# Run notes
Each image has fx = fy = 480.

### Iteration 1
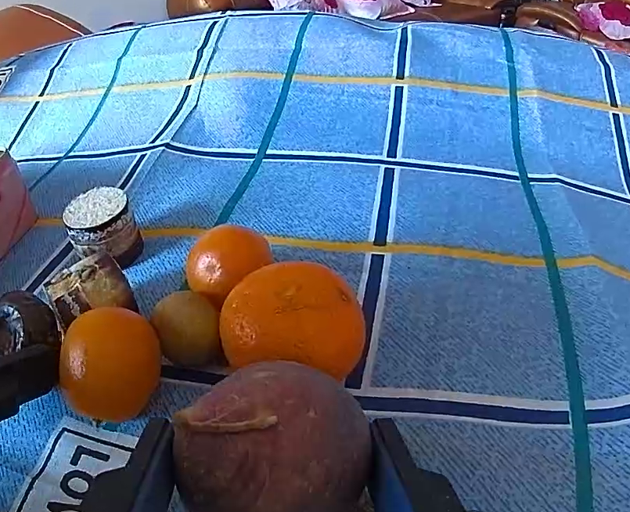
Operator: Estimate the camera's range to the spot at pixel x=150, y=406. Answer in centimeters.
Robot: 15.4

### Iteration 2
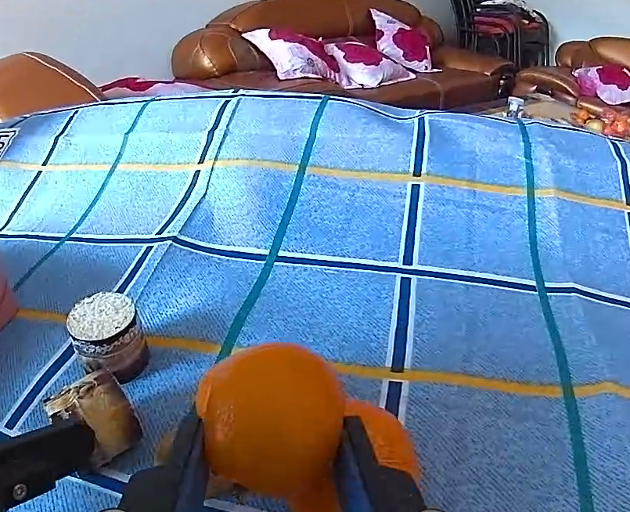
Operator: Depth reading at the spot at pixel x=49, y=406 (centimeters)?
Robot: 14.9
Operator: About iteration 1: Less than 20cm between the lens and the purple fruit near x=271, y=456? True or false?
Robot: True
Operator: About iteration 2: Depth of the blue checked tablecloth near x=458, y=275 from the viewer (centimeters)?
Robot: 26.2
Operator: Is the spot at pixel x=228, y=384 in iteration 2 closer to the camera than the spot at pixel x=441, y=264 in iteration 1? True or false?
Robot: True
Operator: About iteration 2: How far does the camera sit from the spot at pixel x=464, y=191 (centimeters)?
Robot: 30.8
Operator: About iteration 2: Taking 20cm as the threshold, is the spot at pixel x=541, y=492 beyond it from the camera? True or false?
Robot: False
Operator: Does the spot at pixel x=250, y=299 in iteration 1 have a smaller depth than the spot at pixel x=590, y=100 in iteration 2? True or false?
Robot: True
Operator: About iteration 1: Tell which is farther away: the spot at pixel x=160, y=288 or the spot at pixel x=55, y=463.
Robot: spot at pixel x=160, y=288
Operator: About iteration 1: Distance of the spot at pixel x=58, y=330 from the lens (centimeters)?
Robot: 15.4
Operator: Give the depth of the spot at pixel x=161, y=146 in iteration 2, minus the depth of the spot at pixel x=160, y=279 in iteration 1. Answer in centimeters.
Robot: 15.6
